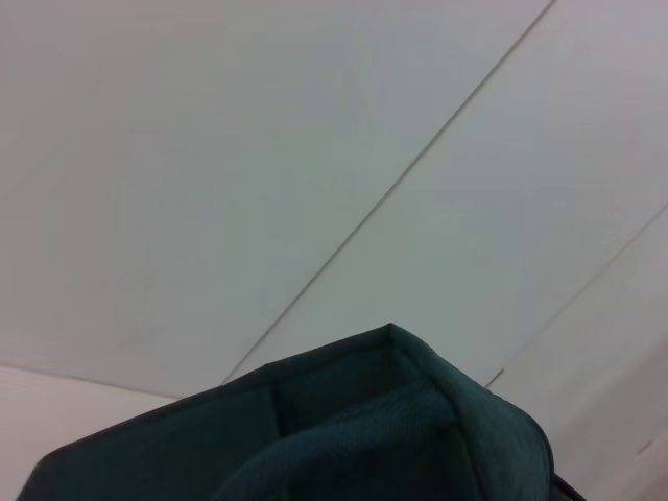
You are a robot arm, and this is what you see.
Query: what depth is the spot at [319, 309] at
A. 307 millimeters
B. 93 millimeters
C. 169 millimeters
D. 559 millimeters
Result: D
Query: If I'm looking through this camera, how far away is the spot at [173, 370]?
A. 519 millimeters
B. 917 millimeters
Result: A
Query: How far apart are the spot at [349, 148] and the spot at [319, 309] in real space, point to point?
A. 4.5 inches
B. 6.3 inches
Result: B
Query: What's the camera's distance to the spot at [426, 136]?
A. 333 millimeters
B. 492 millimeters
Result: B
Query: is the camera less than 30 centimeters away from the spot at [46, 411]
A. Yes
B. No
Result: B
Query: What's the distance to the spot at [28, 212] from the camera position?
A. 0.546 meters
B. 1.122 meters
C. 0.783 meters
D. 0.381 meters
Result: D
